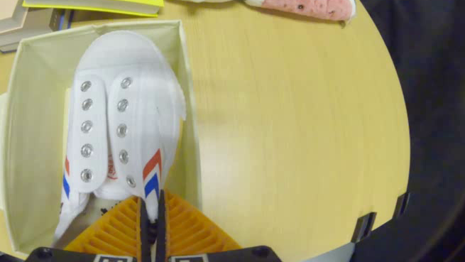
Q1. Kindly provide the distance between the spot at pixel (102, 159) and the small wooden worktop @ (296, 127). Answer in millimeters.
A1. Somewhere around 341 millimeters.

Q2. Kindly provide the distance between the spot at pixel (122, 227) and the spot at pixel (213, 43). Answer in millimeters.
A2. Somewhere around 388 millimeters.

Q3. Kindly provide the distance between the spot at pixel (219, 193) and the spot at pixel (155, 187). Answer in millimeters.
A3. Somewhere around 225 millimeters.

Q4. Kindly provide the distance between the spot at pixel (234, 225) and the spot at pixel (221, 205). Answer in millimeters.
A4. Somewhere around 47 millimeters.

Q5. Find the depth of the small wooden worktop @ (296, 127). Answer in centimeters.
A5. 39.9 centimeters, roughly.

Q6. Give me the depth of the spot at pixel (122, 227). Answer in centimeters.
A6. The depth is 9.5 centimeters.

